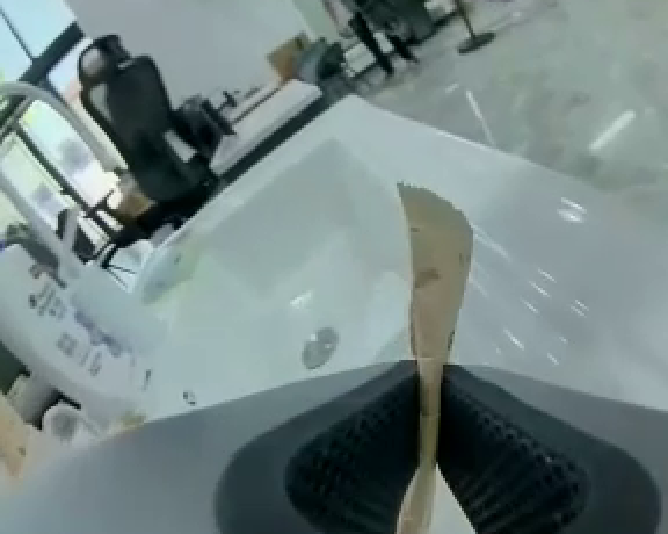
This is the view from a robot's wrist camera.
- Taking 4.7 centimetres as the threshold, is the toothbrush at 434,298 beyond it from the camera? Return a boolean.
- True
- Taking 47 centimetres as the threshold, is the surface at 260,279 beyond it from the camera? Return a boolean.
- True
- Taking 430 centimetres as the threshold, is the surface at 527,17 beyond it from the camera? Return a boolean.
- False
- Taking 800 centimetres as the threshold, is the surface at 353,56 beyond it from the camera? Return a boolean.
- False
- Taking 100 centimetres as the threshold, is the surface at 316,258 beyond it from the camera? Return a boolean.
- False
- Taking 200 centimetres as the threshold, is the surface at 298,26 beyond it from the camera? Return a boolean.
- True
